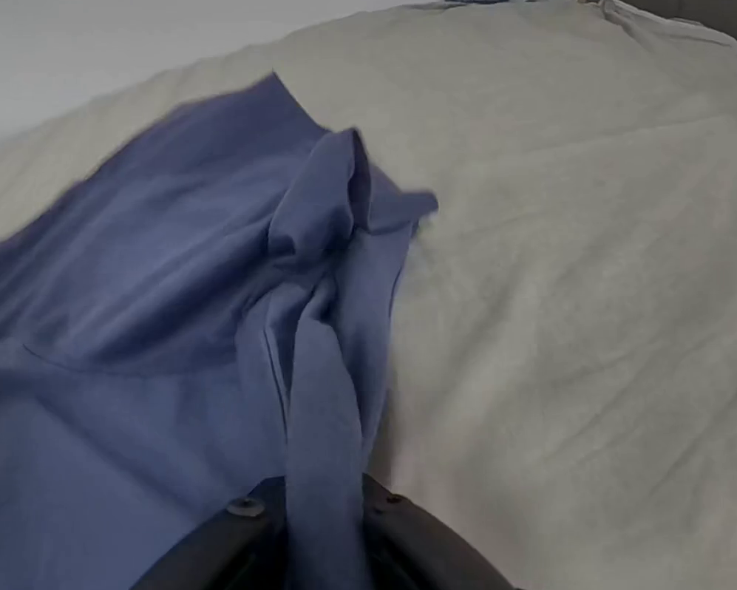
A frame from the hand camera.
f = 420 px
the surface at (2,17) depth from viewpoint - 0.563 meters
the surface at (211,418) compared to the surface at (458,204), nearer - The surface at (211,418)
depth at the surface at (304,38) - 0.678 meters
